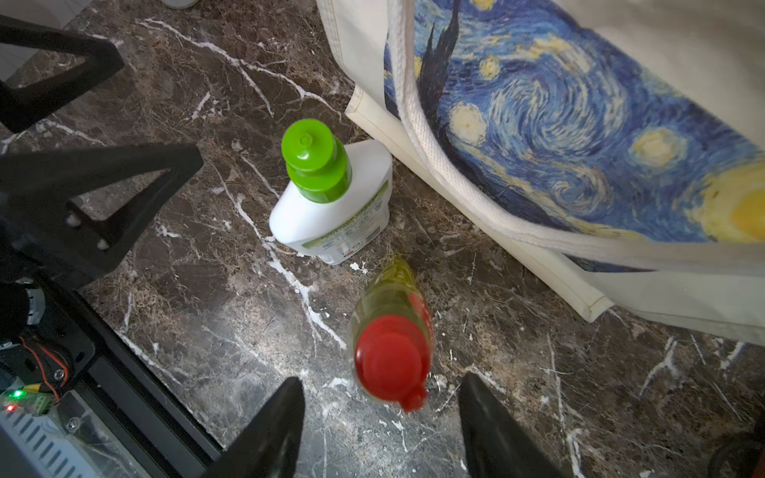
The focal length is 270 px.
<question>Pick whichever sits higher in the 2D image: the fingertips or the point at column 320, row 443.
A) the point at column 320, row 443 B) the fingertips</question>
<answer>B) the fingertips</answer>
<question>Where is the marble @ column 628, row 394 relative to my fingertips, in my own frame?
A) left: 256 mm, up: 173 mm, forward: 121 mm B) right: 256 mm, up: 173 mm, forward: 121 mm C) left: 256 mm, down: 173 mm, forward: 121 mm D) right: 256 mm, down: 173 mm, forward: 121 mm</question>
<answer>D) right: 256 mm, down: 173 mm, forward: 121 mm</answer>
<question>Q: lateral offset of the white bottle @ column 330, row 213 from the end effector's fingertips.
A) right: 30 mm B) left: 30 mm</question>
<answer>B) left: 30 mm</answer>
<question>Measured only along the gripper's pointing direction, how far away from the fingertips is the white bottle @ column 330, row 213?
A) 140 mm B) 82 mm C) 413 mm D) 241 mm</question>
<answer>B) 82 mm</answer>
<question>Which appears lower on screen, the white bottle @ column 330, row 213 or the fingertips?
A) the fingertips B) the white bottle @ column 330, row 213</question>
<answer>A) the fingertips</answer>
